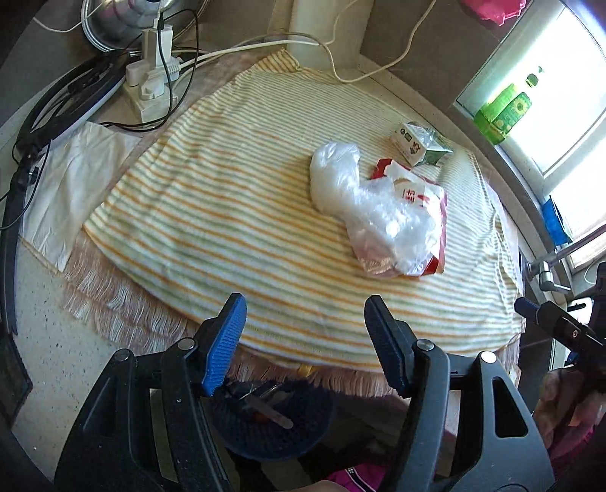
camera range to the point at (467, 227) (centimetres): 28.1
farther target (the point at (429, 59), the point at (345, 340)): point at (429, 59)
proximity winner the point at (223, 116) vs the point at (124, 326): point at (124, 326)
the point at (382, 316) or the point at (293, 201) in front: point at (382, 316)
